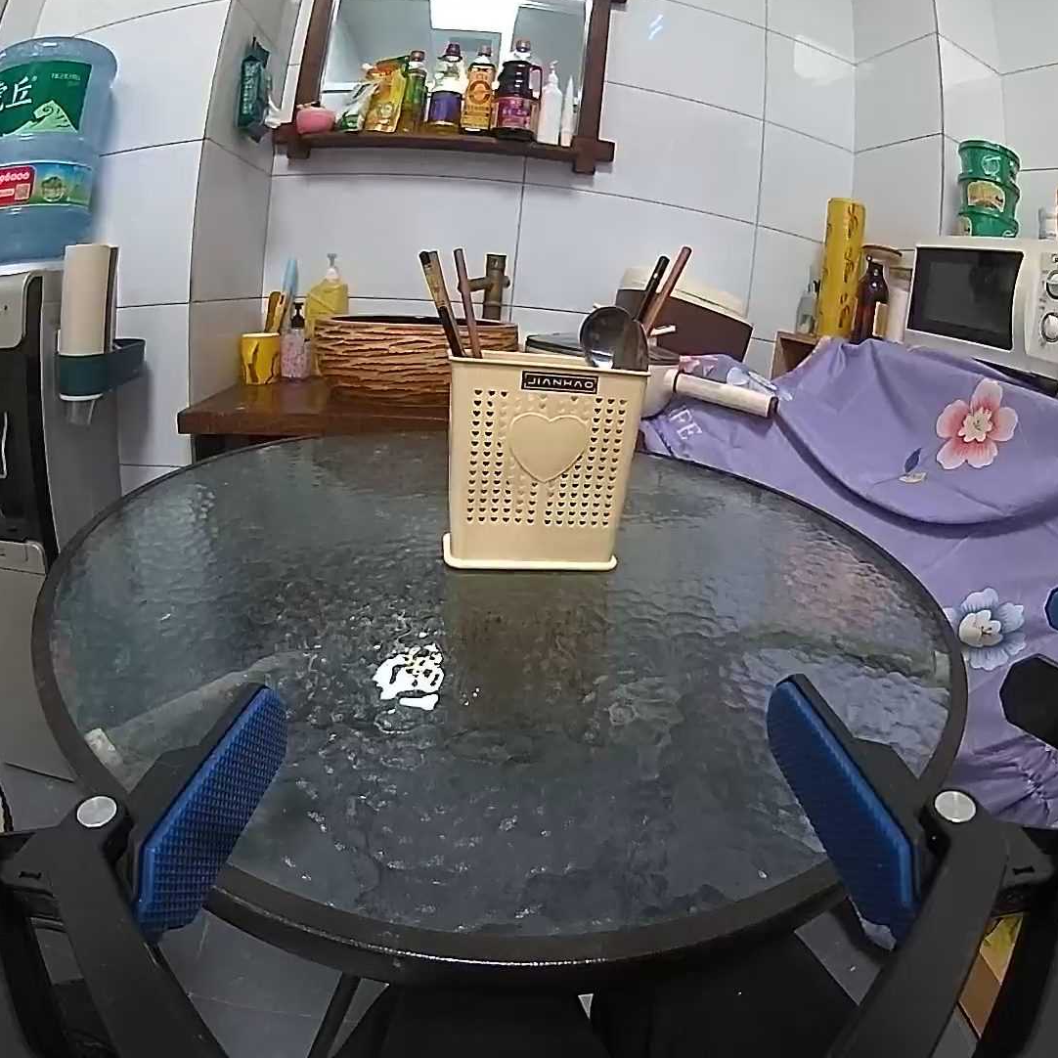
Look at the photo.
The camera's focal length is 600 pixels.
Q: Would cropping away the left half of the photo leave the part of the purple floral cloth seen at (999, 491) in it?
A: Yes
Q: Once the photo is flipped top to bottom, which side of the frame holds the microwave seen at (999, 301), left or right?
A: Right
